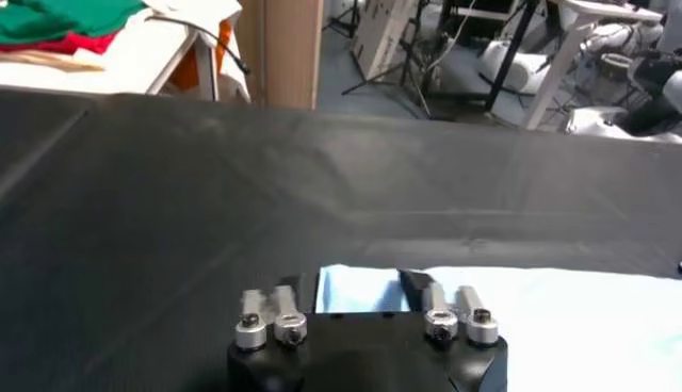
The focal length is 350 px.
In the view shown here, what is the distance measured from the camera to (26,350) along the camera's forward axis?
0.181 m

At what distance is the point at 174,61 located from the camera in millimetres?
551

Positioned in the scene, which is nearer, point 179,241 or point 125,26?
point 179,241

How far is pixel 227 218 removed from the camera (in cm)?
26.5

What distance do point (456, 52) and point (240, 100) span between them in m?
2.743

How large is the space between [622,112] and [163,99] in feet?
7.278

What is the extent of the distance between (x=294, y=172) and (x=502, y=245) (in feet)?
0.609

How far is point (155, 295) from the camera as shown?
21.2 cm

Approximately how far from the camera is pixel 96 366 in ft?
0.589

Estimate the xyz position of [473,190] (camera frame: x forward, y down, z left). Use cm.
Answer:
(32.9, -0.7, -12.4)

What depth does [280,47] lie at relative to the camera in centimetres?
148.8

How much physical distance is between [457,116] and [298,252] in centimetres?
214.2

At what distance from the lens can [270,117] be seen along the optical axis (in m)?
0.376

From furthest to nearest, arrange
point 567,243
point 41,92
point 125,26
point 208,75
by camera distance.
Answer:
1. point 208,75
2. point 125,26
3. point 41,92
4. point 567,243

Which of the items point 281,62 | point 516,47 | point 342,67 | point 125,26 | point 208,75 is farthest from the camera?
point 342,67

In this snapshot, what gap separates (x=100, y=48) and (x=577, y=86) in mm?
3460

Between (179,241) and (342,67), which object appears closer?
(179,241)

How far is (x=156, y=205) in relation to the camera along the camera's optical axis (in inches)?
10.44

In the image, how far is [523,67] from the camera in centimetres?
242.2

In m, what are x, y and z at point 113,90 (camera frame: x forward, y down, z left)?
(0.386, -0.119, 0.254)

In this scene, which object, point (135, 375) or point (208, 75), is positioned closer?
point (135, 375)

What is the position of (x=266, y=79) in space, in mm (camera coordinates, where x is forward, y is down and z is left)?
(1737, -586, 372)

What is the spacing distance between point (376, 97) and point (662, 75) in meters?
1.415
